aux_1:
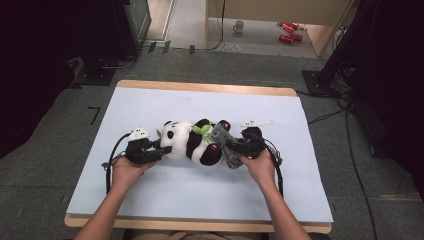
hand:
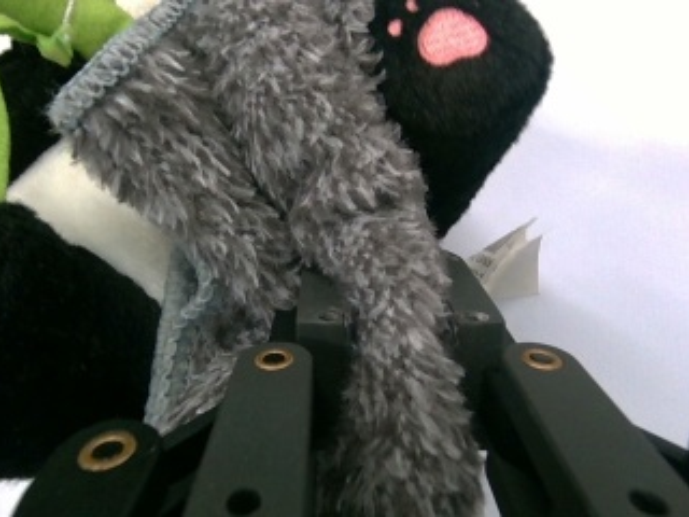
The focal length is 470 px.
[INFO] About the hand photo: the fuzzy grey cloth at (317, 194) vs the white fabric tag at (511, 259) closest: the fuzzy grey cloth
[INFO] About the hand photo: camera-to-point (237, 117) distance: 9 centimetres
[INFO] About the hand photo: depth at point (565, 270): 17 centimetres
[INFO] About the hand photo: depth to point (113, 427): 6 centimetres
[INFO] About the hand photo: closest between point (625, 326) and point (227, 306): point (227, 306)
